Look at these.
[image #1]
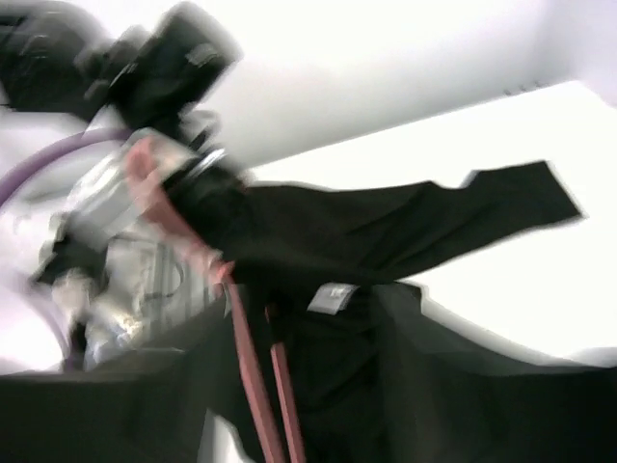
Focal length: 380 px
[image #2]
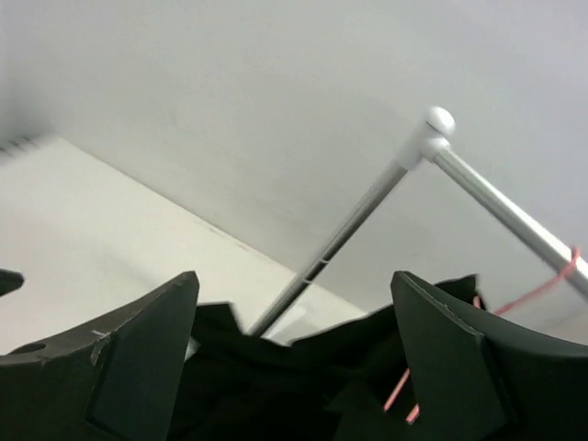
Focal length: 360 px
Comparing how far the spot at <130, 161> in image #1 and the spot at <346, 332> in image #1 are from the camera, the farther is the spot at <346, 332> in image #1.
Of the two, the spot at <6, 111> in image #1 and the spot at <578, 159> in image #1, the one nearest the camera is the spot at <6, 111> in image #1.
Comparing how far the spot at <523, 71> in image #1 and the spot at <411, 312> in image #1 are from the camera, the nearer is the spot at <411, 312> in image #1.
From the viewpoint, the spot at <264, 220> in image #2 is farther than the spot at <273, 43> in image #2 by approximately 20.6 centimeters.
